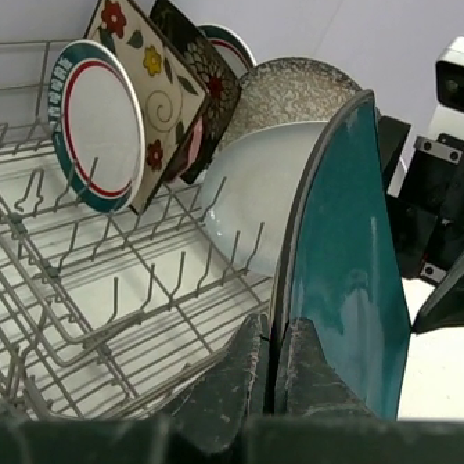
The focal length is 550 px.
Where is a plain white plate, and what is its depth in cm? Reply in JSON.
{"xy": [252, 179], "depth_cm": 72.2}
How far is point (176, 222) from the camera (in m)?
0.79
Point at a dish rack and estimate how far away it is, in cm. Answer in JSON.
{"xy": [89, 313], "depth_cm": 64.5}
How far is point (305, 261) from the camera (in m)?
0.17
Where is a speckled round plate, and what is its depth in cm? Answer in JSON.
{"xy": [290, 89], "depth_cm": 71.4}
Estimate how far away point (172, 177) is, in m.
0.71
